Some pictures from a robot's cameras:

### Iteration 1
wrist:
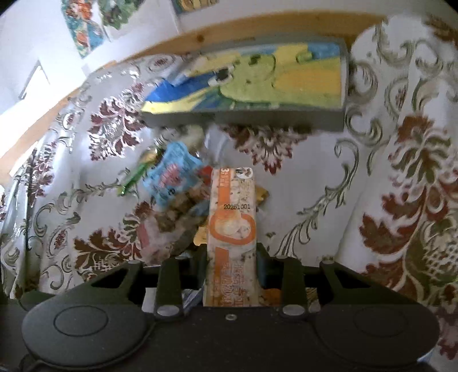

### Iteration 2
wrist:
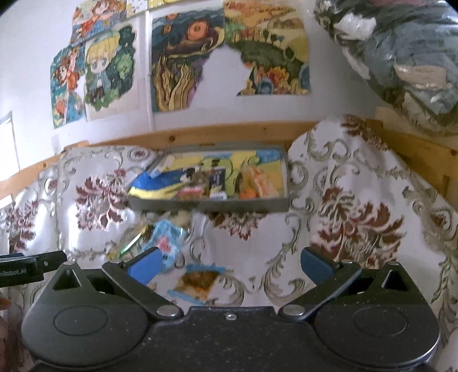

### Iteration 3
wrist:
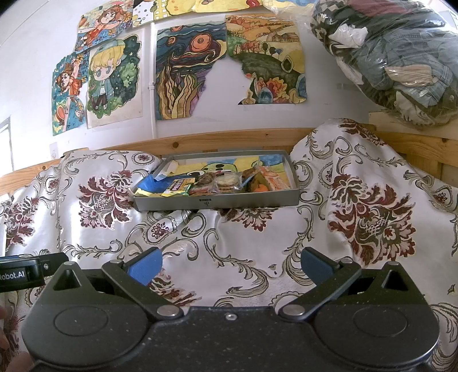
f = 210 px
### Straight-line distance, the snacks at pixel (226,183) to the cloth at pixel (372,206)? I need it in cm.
27.1 cm

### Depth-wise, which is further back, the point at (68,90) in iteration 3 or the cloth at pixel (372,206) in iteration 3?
The point at (68,90) in iteration 3

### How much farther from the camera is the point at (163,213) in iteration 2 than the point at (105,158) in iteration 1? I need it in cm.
7.2 cm

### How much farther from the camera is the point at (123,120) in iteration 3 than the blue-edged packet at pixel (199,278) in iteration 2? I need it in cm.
36.0 cm

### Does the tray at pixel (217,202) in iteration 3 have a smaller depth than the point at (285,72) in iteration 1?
No

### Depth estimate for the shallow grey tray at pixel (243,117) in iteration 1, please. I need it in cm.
26.6 cm

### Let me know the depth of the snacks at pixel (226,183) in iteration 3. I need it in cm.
41.8 cm

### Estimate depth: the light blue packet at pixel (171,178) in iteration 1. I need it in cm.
28.7 cm

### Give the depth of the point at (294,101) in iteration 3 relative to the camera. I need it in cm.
65.8 cm

